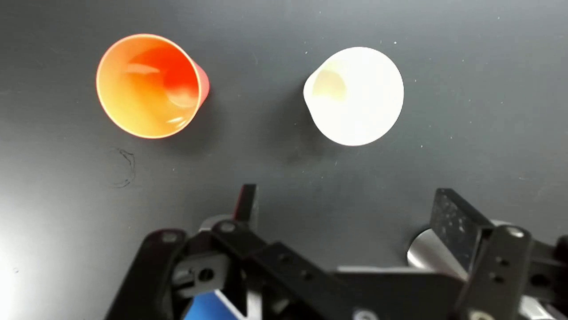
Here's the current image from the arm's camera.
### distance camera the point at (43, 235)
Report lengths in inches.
18.4

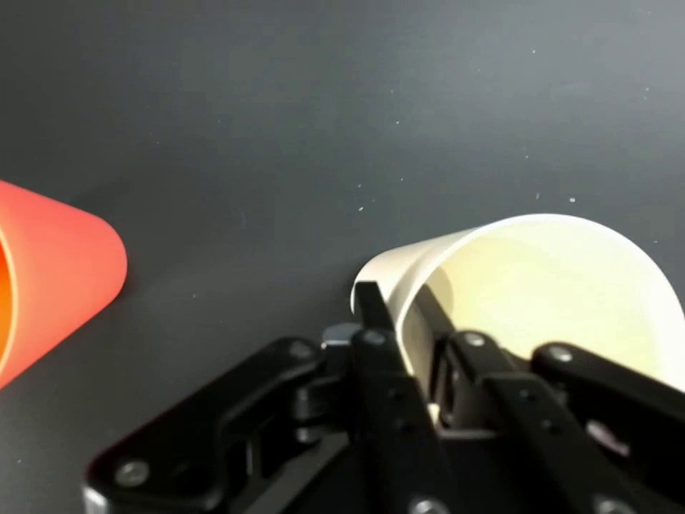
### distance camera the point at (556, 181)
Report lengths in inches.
12.3

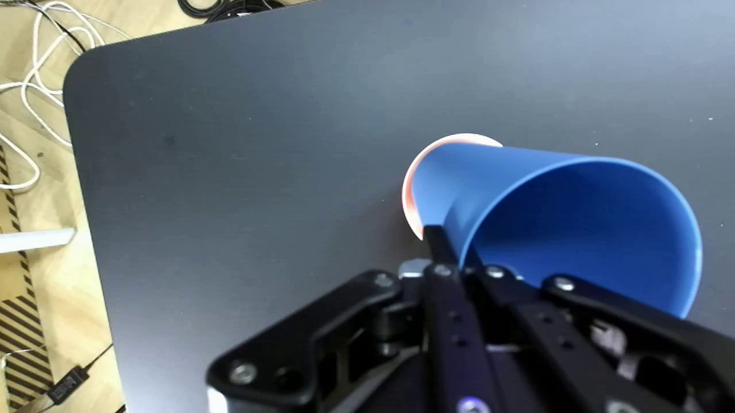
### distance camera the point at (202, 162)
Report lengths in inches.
18.7

